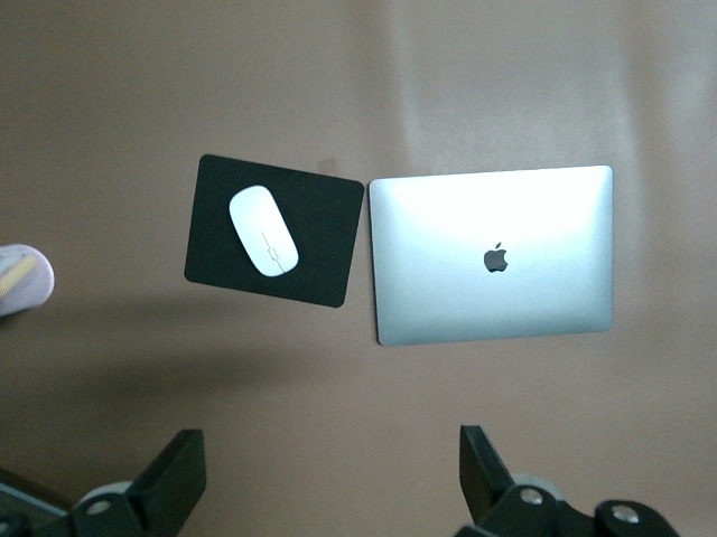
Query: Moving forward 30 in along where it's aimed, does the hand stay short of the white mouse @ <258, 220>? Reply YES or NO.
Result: NO.
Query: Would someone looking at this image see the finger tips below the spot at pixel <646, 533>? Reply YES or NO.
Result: NO.
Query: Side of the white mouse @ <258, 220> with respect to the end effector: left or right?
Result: Going by the photo, left.
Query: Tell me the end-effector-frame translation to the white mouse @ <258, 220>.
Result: The gripper should go 4.5 in left, 3.7 in up and 14.3 in forward.
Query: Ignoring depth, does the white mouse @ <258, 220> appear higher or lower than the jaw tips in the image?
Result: In the image, the white mouse @ <258, 220> appears higher than the jaw tips.
